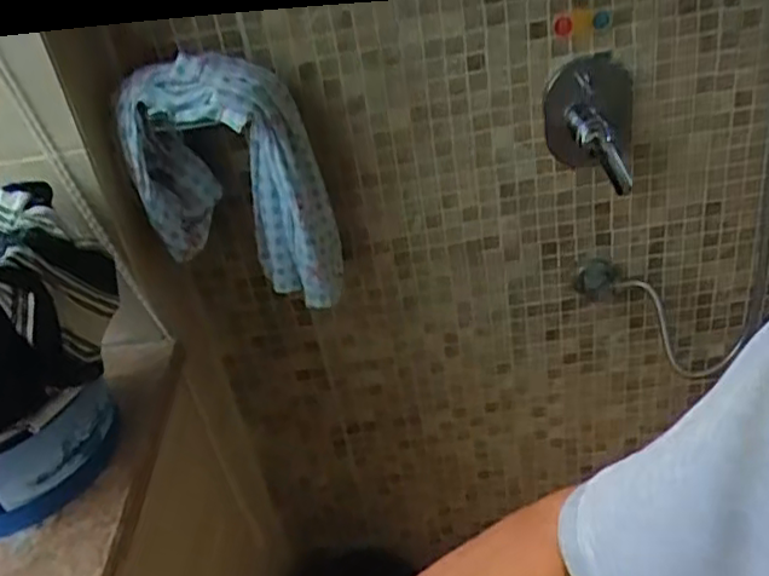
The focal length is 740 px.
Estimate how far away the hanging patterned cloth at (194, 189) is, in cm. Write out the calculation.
Opposite edges: (220, 54), (307, 306)
Actual span: about 31.6 cm
Span in pixels = sqrt((307 - 220)^2 + (306 - 54)^2) = 267 px
Distance = focal length * actual span / span in pixels = 740 * 31.6 / 267 = 87.6 cm
